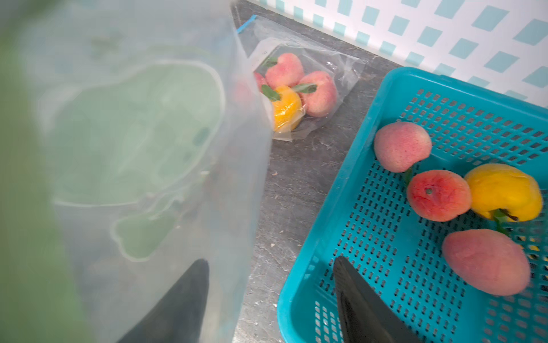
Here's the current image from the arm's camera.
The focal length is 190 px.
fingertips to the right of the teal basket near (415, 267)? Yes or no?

no

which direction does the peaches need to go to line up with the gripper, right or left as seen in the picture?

left

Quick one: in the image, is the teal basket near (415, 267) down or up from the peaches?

down

